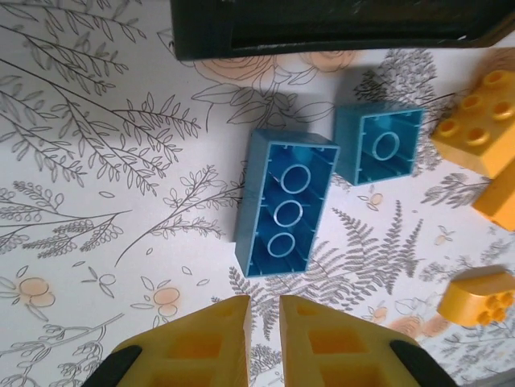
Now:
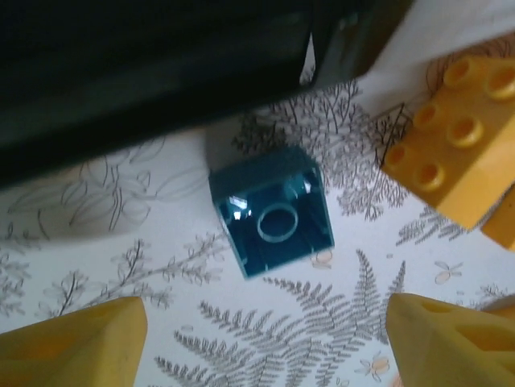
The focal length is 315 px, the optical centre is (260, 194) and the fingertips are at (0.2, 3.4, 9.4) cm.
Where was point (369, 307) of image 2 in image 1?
[389, 255]
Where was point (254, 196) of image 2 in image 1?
[378, 122]
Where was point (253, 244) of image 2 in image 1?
[364, 159]
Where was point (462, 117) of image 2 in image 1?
[500, 101]
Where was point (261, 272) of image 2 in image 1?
[366, 182]
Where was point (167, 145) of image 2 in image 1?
[316, 78]
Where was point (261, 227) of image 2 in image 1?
[377, 145]
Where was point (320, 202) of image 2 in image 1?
[415, 137]
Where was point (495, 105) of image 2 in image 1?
out of view
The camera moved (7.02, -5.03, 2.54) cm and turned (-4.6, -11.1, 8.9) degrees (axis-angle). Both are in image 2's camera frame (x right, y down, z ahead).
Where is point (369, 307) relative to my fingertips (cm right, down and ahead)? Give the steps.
Same point in image 1: (389, 255)
Lens distortion: small
Corrected for the turn = (389, 255) rotated by (4.6, 11.1, -8.9) degrees = (472, 207)
Disparity in x = 472 - 369 = 103 px
Pixels from centre = 472 - 260 = 212 px
Depth = (focal length · move right - pixels from centre · move ahead) / disparity = (315 · 7.02 - 212 · 2.54) / 103 = (2211.3 - 538.48) / 103 = 1672.82 / 103 = 16.2 cm
Right of the camera = (x - centre x) · depth / focal length = (369 - 260) · 16.2 / 315 = 5.6 cm
Down from the camera = (y - centre y) · depth / focal length = (307 - 194) · 16.2 / 315 = 5.8 cm
Offset = (right, down, depth) - fingertips = (5.6, 5.8, 16.2) - (0.2, 3.4, 9.4) = (5.4, 2.4, 6.8) cm
Between the fingers? no
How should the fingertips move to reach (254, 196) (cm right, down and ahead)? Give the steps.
Same point in image 1: (378, 122)
Lens distortion: small
Corrected for the turn = (378, 122) rotated by (4.6, 11.1, -8.9) degrees = (441, 62)
Disparity in x = 441 - 254 = 187 px
Pixels from centre = 441 - 260 = 181 px
Depth = (focal length · move right - pixels from centre · move ahead) / disparity = (315 · 7.02 - 181 · 2.54) / 187 = (2211.3 - 459.74) / 187 = 1751.56 / 187 = 9.4 cm
Right of the camera = (x - centre x) · depth / focal length = (254 - 260) · 9.4 / 315 = -0.2 cm
Down from the camera = (y - centre y) · depth / focal length = (196 - 194) · 9.4 / 315 = 0.1 cm
Offset = (right, down, depth) - fingertips = (-0.2, 0.1, 9.4) - (0.2, 3.4, 9.4) = (-0.4, -3.3, 0.0) cm
Between the fingers? no
